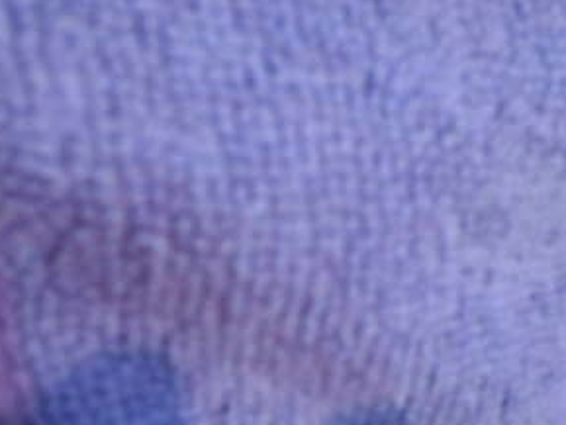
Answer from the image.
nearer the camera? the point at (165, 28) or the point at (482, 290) In the depth comparison of the point at (165, 28) and the point at (482, 290), the closer one is the point at (165, 28).
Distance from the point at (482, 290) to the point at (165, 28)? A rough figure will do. The Euclidean distance from the point at (165, 28) to the point at (482, 290) measures 0.05 m.
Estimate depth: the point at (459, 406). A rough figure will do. The distance from the camera to the point at (459, 406) comes out to 0.10 m.
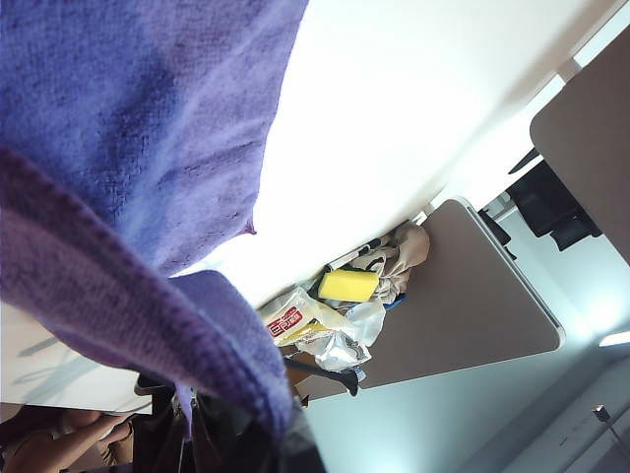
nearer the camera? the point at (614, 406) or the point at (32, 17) In the depth comparison of the point at (614, 406) and the point at (32, 17), the closer one is the point at (32, 17).
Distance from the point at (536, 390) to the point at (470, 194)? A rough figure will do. The Euclidean distance from the point at (470, 194) to the point at (536, 390) measures 5.27 m.
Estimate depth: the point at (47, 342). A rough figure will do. The distance from the camera to the point at (47, 342) comes out to 0.36 m.
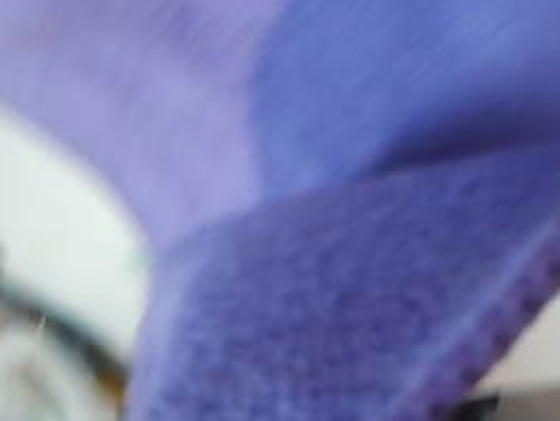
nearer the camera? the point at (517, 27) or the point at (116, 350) In the depth comparison of the point at (517, 27) and the point at (116, 350), the closer one is the point at (517, 27).
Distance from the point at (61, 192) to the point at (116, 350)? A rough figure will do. The Euclidean distance from the point at (116, 350) to the point at (61, 192) measures 0.40 m.
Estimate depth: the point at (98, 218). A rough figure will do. The distance from the camera to the point at (98, 218) comes out to 0.44 m.
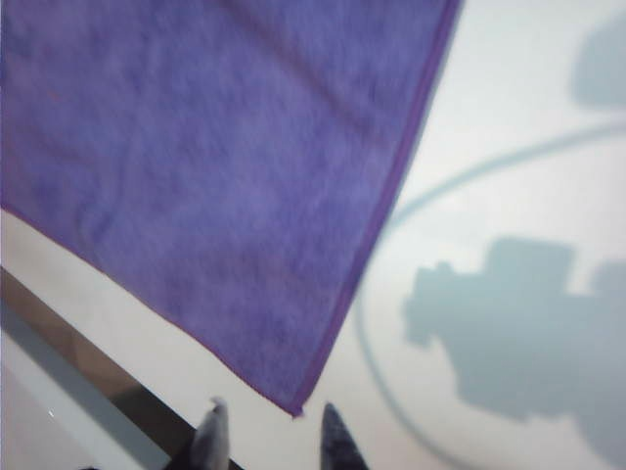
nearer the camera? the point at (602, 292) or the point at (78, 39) In the depth comparison of the point at (602, 292) and the point at (78, 39), the closer one is the point at (602, 292).
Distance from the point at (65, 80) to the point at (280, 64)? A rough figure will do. The Euclidean distance from the point at (280, 64) to the point at (65, 80) measures 0.15 m.
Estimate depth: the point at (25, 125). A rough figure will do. The distance from the camera to the point at (25, 125) comes out to 0.29 m.
